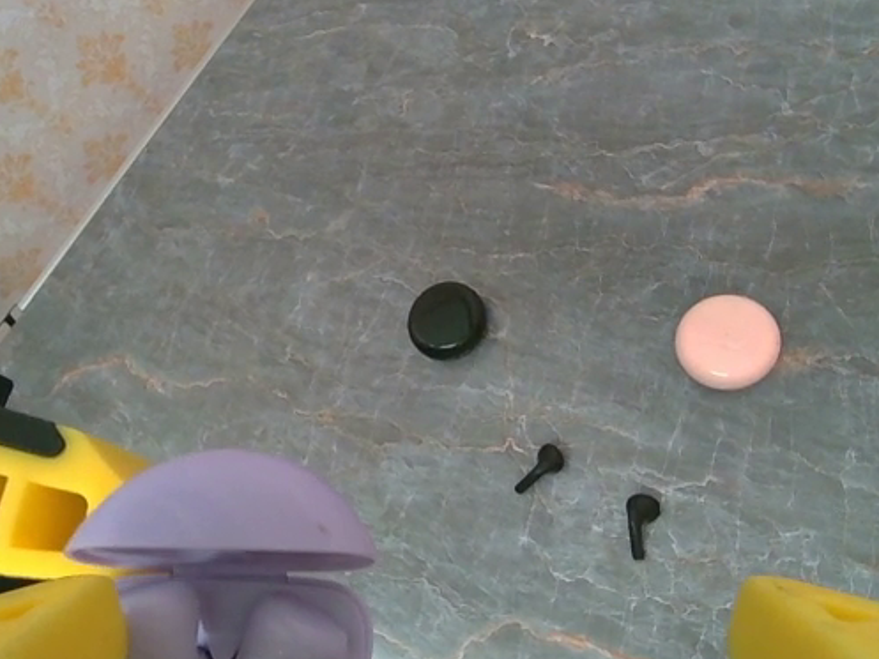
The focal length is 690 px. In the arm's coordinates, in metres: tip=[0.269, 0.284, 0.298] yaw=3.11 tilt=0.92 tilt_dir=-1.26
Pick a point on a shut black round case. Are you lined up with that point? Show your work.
Shut black round case: pixel (444, 320)
Where the gripper would land if it went straight down: (662, 624)
Gap right in the picture ≈ -0.101 m
Gap up in the picture ≈ 0.171 m
Picture right, in the arm's axes = (cos(yaw), sin(yaw)) = (cos(3.11), sin(3.11)) = (-1.000, 0.032)
Picture up, in the arm's axes = (-sin(yaw), cos(yaw)) = (-0.032, -1.000)
Move = gap right × picture right + gap up × picture up = -0.101 × (-1.000, 0.032) + 0.171 × (-0.032, -1.000) = (0.096, -0.174) m
Goal = tip + move = (0.269, 0.284) + (0.096, -0.174) = (0.365, 0.110) m
Distance to move = √(0.096² + (-0.174)²) = 0.199 m
Lined up (within 0.02 m)? 0.199 ≥ 0.02, so no
